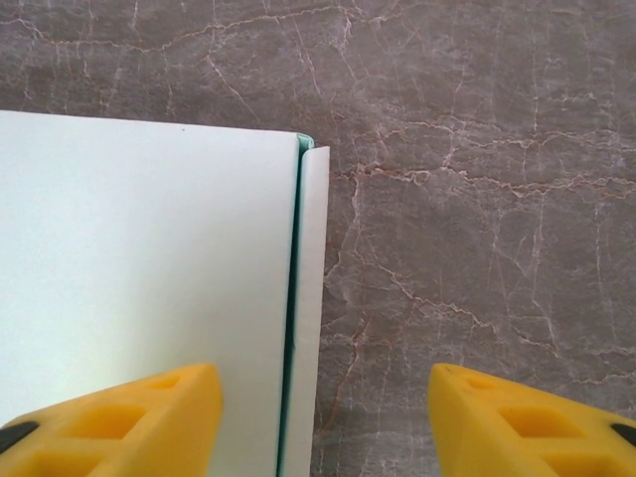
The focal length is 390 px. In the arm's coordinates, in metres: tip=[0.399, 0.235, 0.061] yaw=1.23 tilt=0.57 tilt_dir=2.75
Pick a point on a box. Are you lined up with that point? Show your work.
Box: at (149, 258)
Going straight down, the gripper lands at: (323, 377)
Offset right in the image ≈ -0.045 m
Offset up in the image ≈ 0.030 m
Image right, in the arm's axes = (cos(yaw), sin(yaw)) = (cos(1.23), sin(1.23)) = (0.334, 0.942)
Image up, in the arm's axes = (-sin(yaw), cos(yaw)) = (-0.942, 0.334)
Move = offset right × image right + offset up × image up = -0.045 × (0.334, 0.942) + 0.030 × (-0.942, 0.334) = (-0.043, -0.032) m
New position = tip + move = (0.399, 0.235) + (-0.043, -0.032) = (0.356, 0.203) m
Length of the move = √((-0.043)² + (-0.032)²) = 0.054 m
Lined up (within 0.02 m)? 0.054 ≥ 0.02, so no
